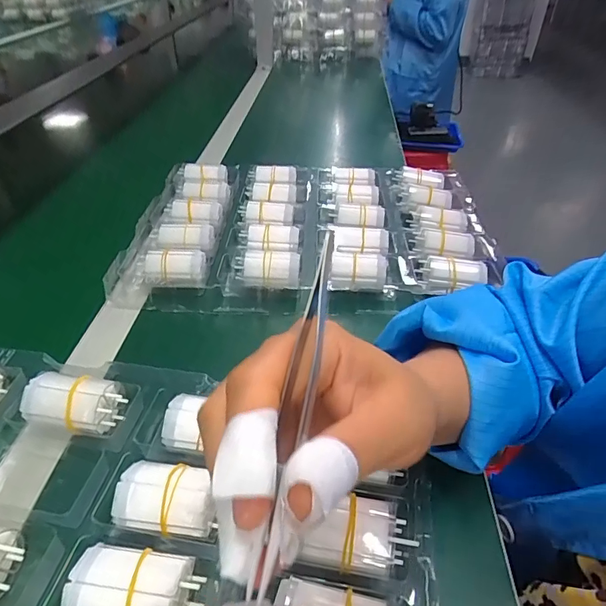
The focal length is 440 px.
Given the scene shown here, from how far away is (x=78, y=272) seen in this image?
1.13 m

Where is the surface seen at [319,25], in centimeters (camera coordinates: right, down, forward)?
(5.0, -84.1, 133.1)

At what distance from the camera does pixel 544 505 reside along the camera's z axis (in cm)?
28.0

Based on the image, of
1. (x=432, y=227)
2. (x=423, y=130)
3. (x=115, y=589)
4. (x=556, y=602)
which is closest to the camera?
(x=115, y=589)

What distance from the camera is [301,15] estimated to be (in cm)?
132.6

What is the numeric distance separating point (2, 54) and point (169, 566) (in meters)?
2.60

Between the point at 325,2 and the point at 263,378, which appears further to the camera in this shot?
the point at 325,2

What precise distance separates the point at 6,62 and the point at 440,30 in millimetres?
1987

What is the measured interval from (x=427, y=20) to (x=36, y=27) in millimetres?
1765

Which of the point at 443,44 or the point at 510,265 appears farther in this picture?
the point at 443,44

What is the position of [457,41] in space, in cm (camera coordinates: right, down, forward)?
(59.2, -100.3, 168.0)

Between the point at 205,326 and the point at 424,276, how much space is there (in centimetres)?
22.7

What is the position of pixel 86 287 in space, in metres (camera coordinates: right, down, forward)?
(-0.558, -0.040, 1.131)

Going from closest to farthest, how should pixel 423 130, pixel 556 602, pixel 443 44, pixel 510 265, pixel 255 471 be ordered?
pixel 255 471 < pixel 556 602 < pixel 510 265 < pixel 423 130 < pixel 443 44

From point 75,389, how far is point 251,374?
221 millimetres

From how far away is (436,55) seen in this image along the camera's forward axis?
1.76 metres

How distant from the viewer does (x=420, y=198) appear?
0.55 metres

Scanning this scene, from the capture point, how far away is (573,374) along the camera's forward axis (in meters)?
0.27

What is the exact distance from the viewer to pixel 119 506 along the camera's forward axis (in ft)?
0.83

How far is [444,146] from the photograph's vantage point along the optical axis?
4.863ft

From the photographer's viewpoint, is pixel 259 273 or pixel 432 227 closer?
pixel 259 273

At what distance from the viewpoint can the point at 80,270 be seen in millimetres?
1129

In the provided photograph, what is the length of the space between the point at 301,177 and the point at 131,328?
34.1 cm
